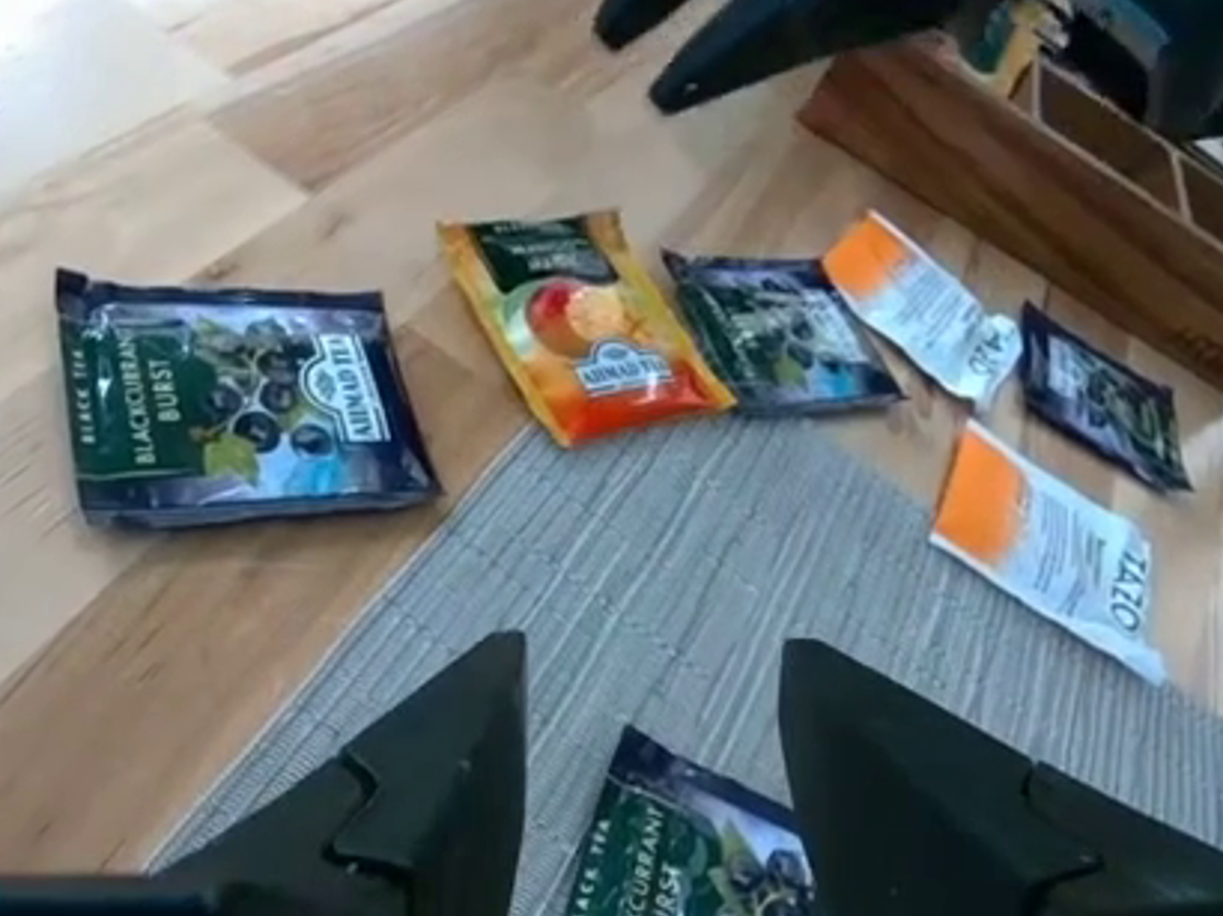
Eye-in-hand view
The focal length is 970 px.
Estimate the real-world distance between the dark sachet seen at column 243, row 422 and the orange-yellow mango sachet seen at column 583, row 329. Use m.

Approx. 0.102 m.

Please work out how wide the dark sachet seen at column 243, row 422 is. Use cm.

Approx. 7.1 cm.

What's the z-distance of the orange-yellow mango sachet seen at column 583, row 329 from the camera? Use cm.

Approx. 27.3 cm.

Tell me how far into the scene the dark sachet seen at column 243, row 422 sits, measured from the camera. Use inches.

Approx. 8.3 in.

